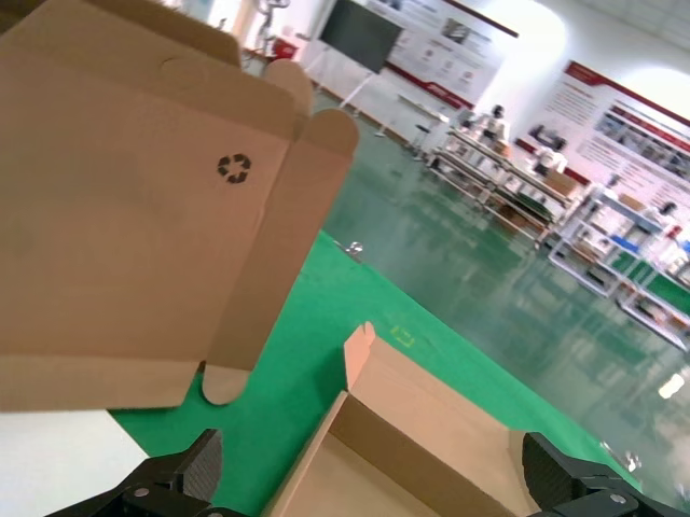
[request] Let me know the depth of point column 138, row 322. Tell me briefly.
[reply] In this image, the depth of point column 138, row 322 is roughly 0.316 meters.
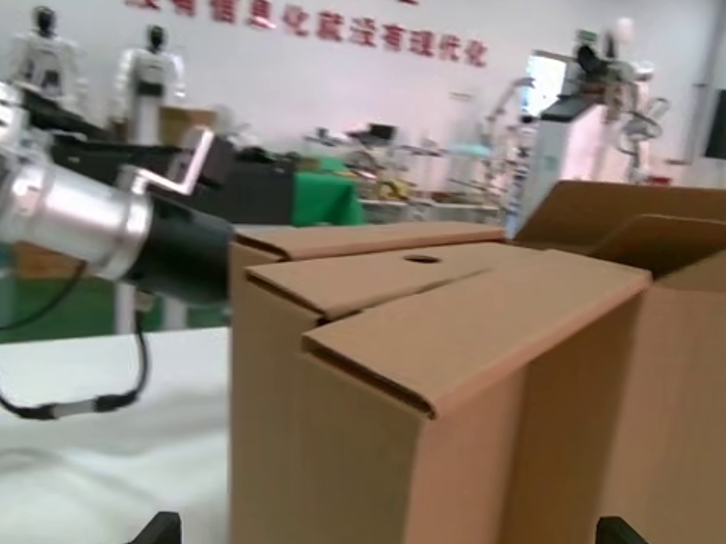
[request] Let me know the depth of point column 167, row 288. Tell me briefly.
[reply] In this image, the depth of point column 167, row 288 is roughly 0.464 meters.
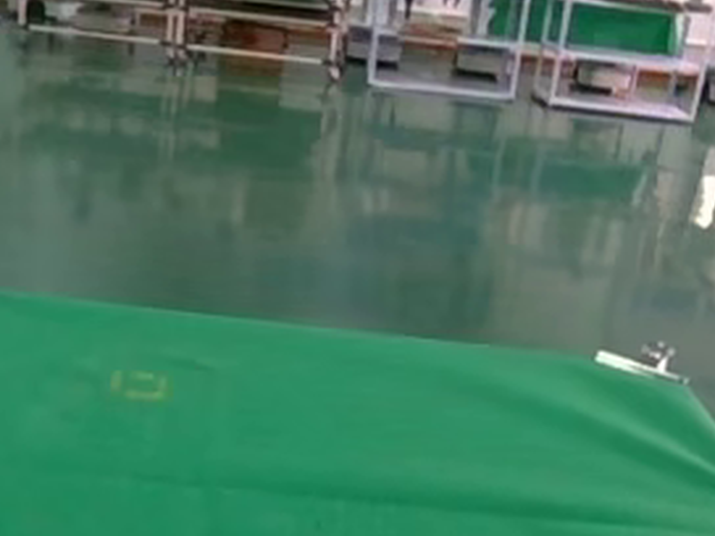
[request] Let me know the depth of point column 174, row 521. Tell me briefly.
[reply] In this image, the depth of point column 174, row 521 is roughly 0.567 meters.
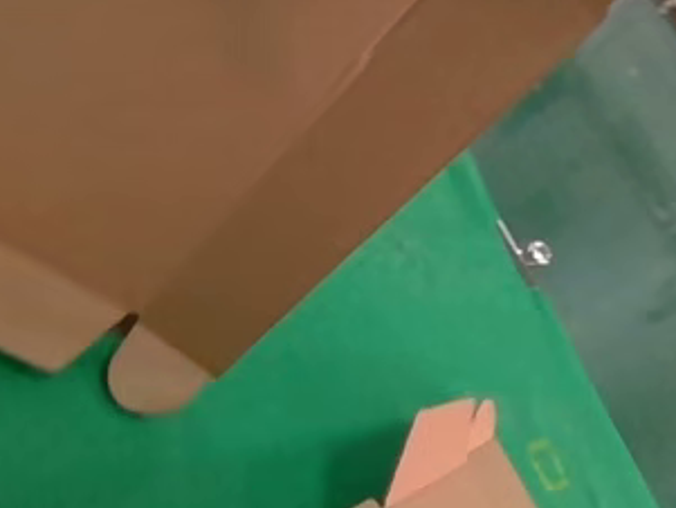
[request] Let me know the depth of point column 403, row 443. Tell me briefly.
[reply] In this image, the depth of point column 403, row 443 is roughly 0.497 meters.
